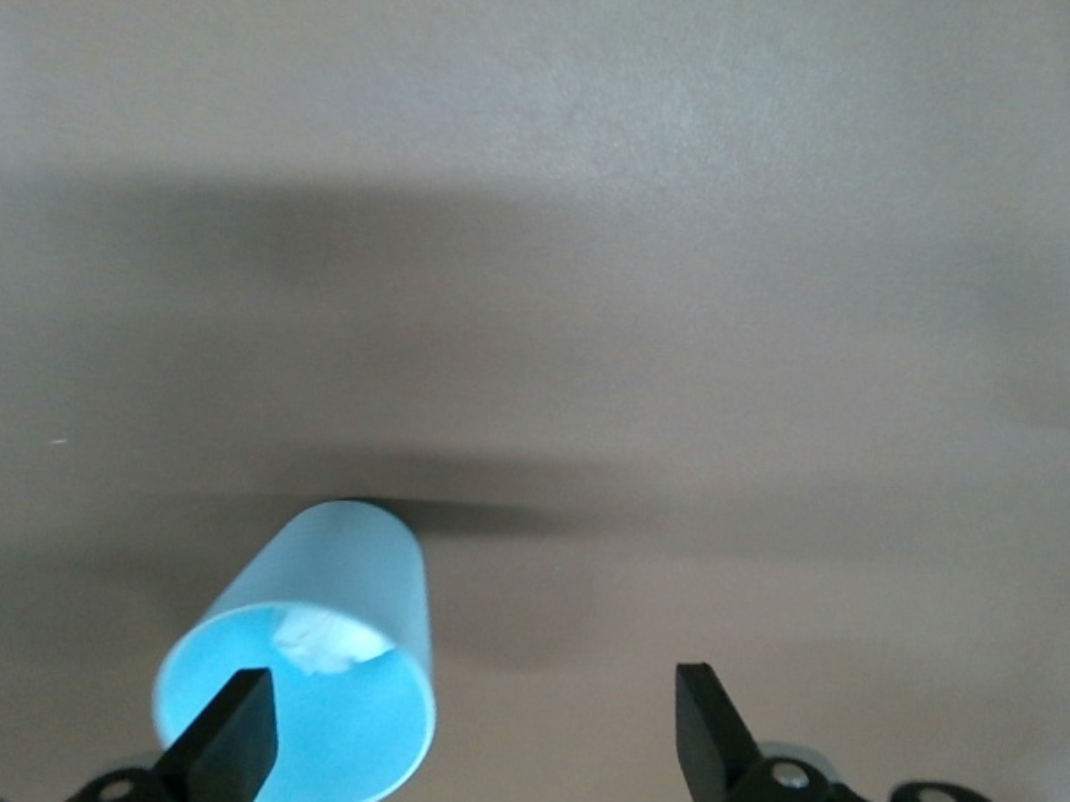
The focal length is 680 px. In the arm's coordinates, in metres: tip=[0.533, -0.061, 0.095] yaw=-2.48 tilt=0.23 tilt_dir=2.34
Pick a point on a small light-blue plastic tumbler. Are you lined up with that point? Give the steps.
Small light-blue plastic tumbler: pixel (328, 608)
Spot straight below the gripper: (483, 494)
Offset right in the image: about -0.040 m
Offset up in the image: about 0.004 m
Image right, in the arm's axes = (cos(yaw), sin(yaw)) = (cos(-2.48), sin(-2.48)) = (-0.789, -0.614)
Image up, in the arm's axes = (-sin(yaw), cos(yaw)) = (0.614, -0.789)
Move = offset right * image right + offset up * image up = -0.040 * (-0.789, -0.614) + 0.004 * (0.614, -0.789) = (0.034, 0.021) m
Target = tip + move = (0.533, -0.061) + (0.034, 0.021) = (0.567, -0.040) m
Length of the move = sqrt(0.034^2 + 0.021^2) = 0.040 m
Lined up (within 0.02 m)? 0.040 >= 0.02, so no
